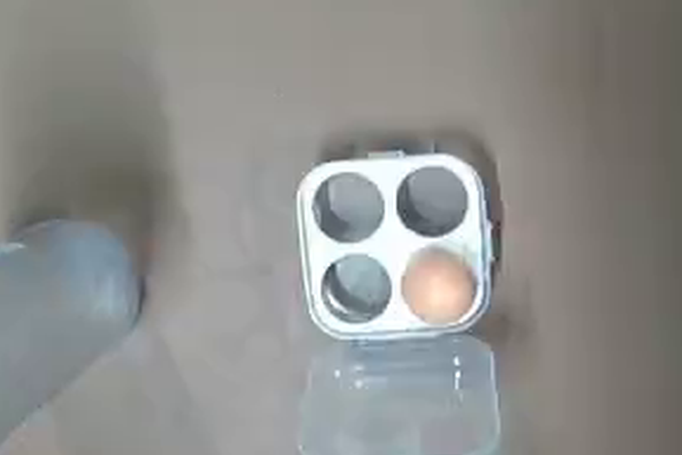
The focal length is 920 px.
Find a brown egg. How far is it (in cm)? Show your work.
Pixel: (437, 279)
Endpoints: (438, 248), (438, 324)
Apparent span = 324 - 248 = 76 px
True span ~ 4.2 cm
Distance from the camera = focal length * true span / apparent span = 920 * 4.2 / 76 = 50.8 cm
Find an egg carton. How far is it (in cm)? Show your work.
Pixel: (374, 208)
Endpoints: (300, 246), (492, 246)
Apparent span = 492 - 300 = 192 px
True span ~ 10.8 cm
Distance from the camera = focal length * true span / apparent span = 920 * 10.8 / 192 = 51.8 cm
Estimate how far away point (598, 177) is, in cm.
53.0
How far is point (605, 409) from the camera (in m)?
0.56
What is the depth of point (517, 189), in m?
0.53
